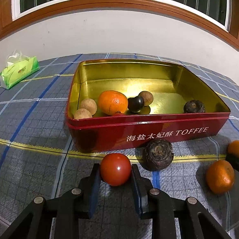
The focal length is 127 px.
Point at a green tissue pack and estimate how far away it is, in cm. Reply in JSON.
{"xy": [19, 71], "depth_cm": 26.8}
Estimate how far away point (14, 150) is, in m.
0.140
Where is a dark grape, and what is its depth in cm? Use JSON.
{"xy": [135, 104], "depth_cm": 17.6}
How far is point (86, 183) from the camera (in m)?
0.088
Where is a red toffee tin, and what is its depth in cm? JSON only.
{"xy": [155, 133], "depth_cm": 13.3}
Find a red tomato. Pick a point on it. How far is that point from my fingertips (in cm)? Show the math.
Where the fingertips would meet: pixel (114, 167), depth ≈ 13.1 cm
Red tomato: pixel (115, 169), depth ≈ 10.3 cm
Ahead = object depth - fingertip depth = 10.3 - 13.1 = -2.8 cm
Right of the fingertips ≈ 0.0 cm
Down from the fingertips ≈ -0.6 cm
Straight-line distance = √(ahead² + right² + down²) = √((-2.8)² + 0.0² + (-0.6)²) = 2.9 cm
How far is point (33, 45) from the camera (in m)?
0.444
